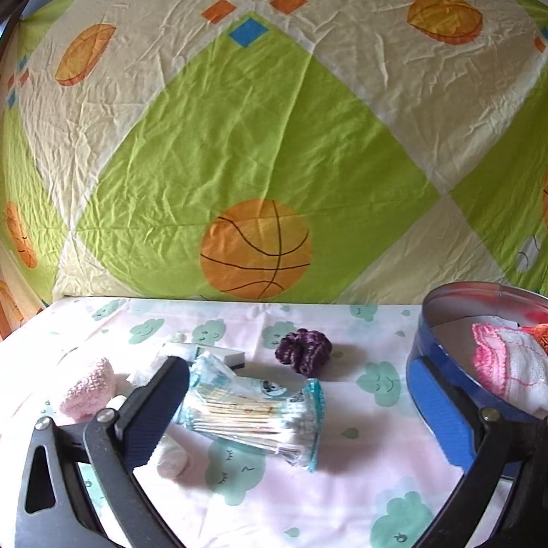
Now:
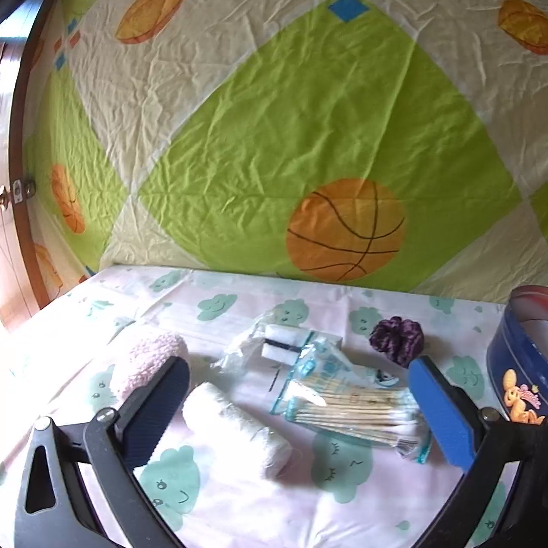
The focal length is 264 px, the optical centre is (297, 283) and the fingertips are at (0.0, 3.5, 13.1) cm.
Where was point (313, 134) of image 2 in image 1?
[213, 162]
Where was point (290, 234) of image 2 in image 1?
[203, 258]
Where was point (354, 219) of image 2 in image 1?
[259, 238]
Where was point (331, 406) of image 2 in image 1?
[214, 414]
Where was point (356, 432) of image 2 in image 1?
[240, 439]
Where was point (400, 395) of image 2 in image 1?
[283, 405]
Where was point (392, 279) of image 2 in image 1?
[311, 292]
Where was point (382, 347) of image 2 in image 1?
[285, 359]
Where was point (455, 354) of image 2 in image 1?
[369, 361]
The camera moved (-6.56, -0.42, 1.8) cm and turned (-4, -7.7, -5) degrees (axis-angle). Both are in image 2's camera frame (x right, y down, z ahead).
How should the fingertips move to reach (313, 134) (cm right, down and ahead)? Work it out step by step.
In image 1: (213, 162)
Lens distortion: too large to triangulate
Depth by eye ≈ 25.8 cm
Right of the camera ≈ 1.7 cm
Down from the camera ≈ -16.6 cm
From the fingertips = (right, down, depth) - fingertips = (1.7, -16.6, 25.8) - (0.0, 3.5, 13.1) = (1.7, -20.1, 12.7) cm
Between the fingers? no
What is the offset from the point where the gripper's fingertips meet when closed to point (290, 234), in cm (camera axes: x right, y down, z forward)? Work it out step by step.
In image 1: (203, 258)
Lens distortion: too large to triangulate
Depth by eye ≈ 32.7 cm
Right of the camera = (x - centre x) * depth / focal length = (290 - 297) * 32.7 / 264 = -0.9 cm
Down from the camera = (y - centre y) * depth / focal length = (234 - 283) * 32.7 / 264 = -6.1 cm
From the fingertips = (right, down, depth) - fingertips = (-0.9, -6.1, 32.7) - (0.0, 3.5, 13.1) = (-0.9, -9.6, 19.6) cm
Between the fingers? no
